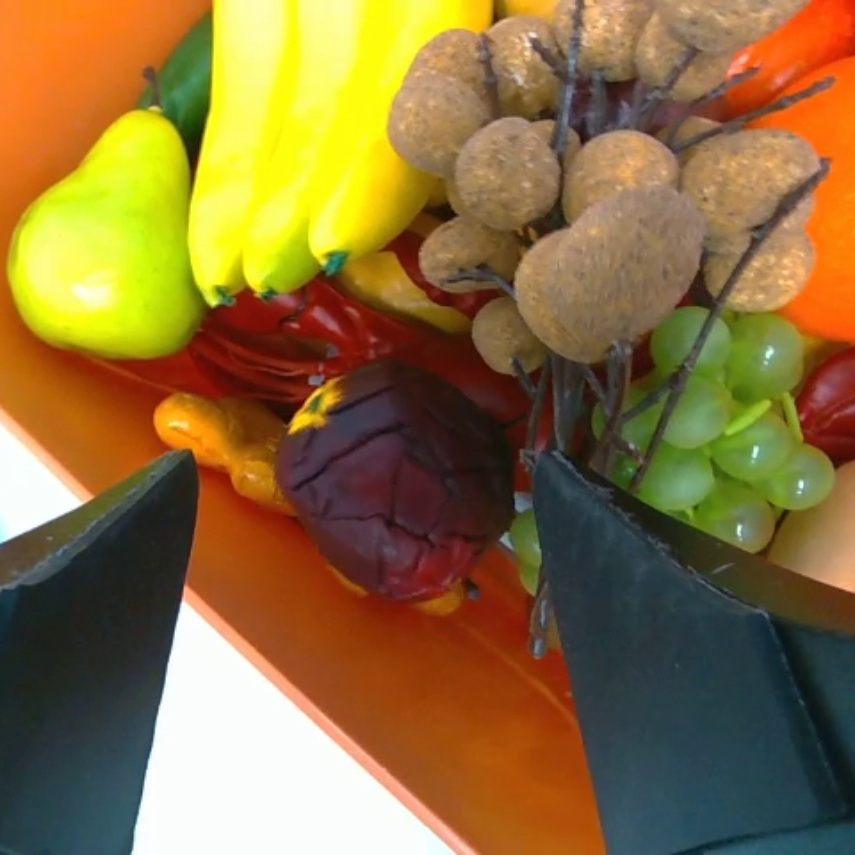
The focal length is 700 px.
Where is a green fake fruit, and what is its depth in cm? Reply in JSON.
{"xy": [98, 271], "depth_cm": 23.9}
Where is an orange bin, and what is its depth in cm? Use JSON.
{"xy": [439, 702], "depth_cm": 21.9}
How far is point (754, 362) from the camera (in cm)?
16.7
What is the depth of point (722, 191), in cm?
13.2
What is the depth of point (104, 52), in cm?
26.5
